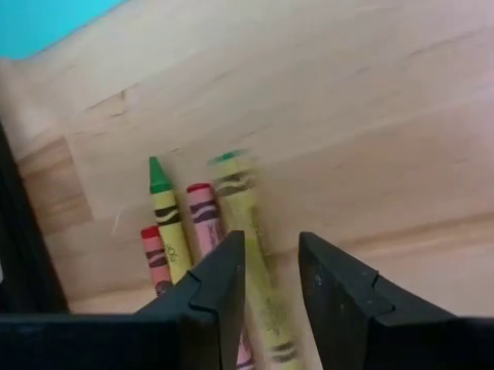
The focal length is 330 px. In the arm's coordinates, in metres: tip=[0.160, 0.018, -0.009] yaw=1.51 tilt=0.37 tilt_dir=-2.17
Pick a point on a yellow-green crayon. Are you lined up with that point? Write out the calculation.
Yellow-green crayon: at (242, 207)
Going straight down, the gripper lands at: (277, 240)
Offset right in the image ≈ -0.013 m
Offset up in the image ≈ 0.011 m
Image right, in the arm's axes = (cos(yaw), sin(yaw)) = (cos(1.51), sin(1.51)) = (0.061, 0.998)
Image up, in the arm's axes = (-sin(yaw), cos(yaw)) = (-0.998, 0.061)
Move = offset right × image right + offset up × image up = -0.013 × (0.061, 0.998) + 0.011 × (-0.998, 0.061) = (-0.012, -0.012) m
Goal = tip + move = (0.160, 0.018) + (-0.012, -0.012) = (0.148, 0.006) m
Distance to move = √((-0.012)² + (-0.012)²) = 0.017 m
Lined up (within 0.02 m)? 0.017 < 0.02, so yes
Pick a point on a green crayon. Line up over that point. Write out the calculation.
Green crayon: at (163, 210)
Going straight down, the gripper lands at: (277, 240)
Offset right in the image ≈ -0.043 m
Offset up in the image ≈ 0.009 m
Image right, in the arm's axes = (cos(yaw), sin(yaw)) = (cos(1.51), sin(1.51)) = (0.061, 0.998)
Image up, in the arm's axes = (-sin(yaw), cos(yaw)) = (-0.998, 0.061)
Move = offset right × image right + offset up × image up = -0.043 × (0.061, 0.998) + 0.009 × (-0.998, 0.061) = (-0.012, -0.042) m
Goal = tip + move = (0.160, 0.018) + (-0.012, -0.042) = (0.148, -0.024) m
Distance to move = √((-0.012)² + (-0.042)²) = 0.044 m
Already lined up (within 0.02 m)? 0.044 ≥ 0.02, so no
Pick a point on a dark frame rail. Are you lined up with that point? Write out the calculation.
Dark frame rail: at (5, 193)
Going straight down, the gripper lands at: (277, 240)
Offset right in the image ≈ -0.118 m
Offset up in the image ≈ 0.012 m
Image right, in the arm's axes = (cos(yaw), sin(yaw)) = (cos(1.51), sin(1.51)) = (0.061, 0.998)
Image up, in the arm's axes = (-sin(yaw), cos(yaw)) = (-0.998, 0.061)
Move = offset right × image right + offset up × image up = -0.118 × (0.061, 0.998) + 0.012 × (-0.998, 0.061) = (-0.019, -0.117) m
Goal = tip + move = (0.160, 0.018) + (-0.019, -0.117) = (0.141, -0.099) m
Distance to move = √((-0.019)² + (-0.117)²) = 0.119 m
Lined up (within 0.02 m)? 0.119 ≥ 0.02, so no
